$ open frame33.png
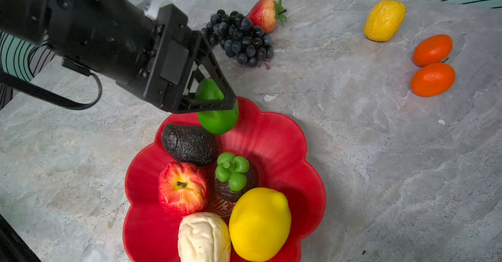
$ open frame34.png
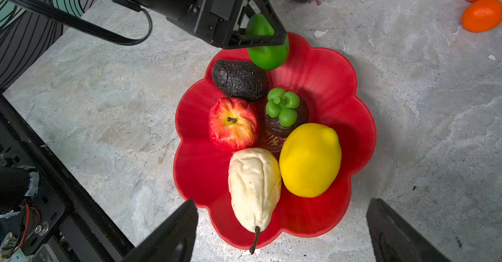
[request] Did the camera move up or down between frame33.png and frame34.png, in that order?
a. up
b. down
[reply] b. down
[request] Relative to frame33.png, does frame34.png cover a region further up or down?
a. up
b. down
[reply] b. down
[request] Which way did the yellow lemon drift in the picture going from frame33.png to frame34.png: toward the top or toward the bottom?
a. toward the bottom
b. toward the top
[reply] b. toward the top
